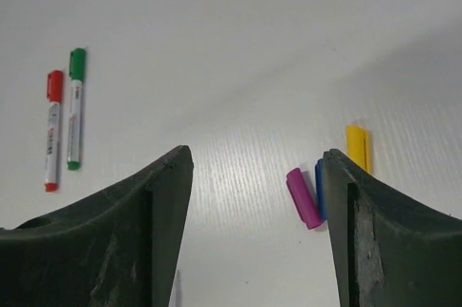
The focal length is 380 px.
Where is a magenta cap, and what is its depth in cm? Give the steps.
Position in the image: (297, 185)
Edges: (291, 171), (314, 227)
Span in the image = √((314 - 291)² + (227 - 171)²) = 61 px
Real span ≈ 4.1 cm
Depth = focal length · real span / span in the image = 380 · 4.1 / 61 = 25.5 cm
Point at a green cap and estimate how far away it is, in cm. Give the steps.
Position in the image: (78, 55)
Edges: (76, 80), (79, 47)
Span in the image = √((79 - 76)² + (80 - 47)²) = 33 px
Real span ≈ 3.8 cm
Depth = focal length · real span / span in the image = 380 · 3.8 / 33 = 43.8 cm
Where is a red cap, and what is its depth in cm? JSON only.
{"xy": [55, 77], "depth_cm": 42.4}
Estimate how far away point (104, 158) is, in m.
0.364
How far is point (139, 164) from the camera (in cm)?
34.3
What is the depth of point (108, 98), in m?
0.387
